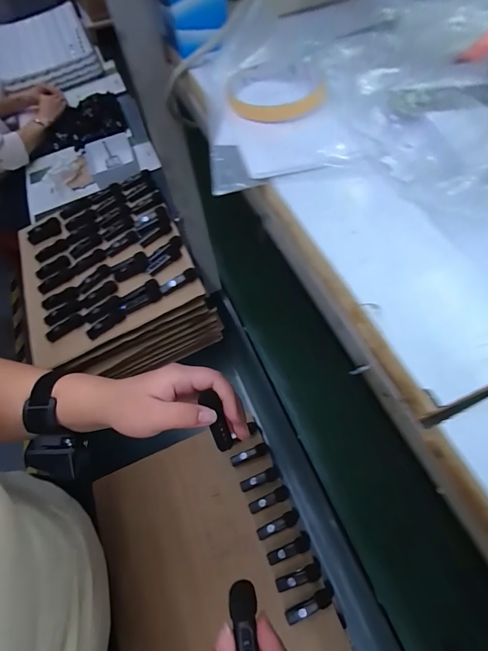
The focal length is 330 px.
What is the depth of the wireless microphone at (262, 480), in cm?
52.6
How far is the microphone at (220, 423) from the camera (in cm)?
30.2
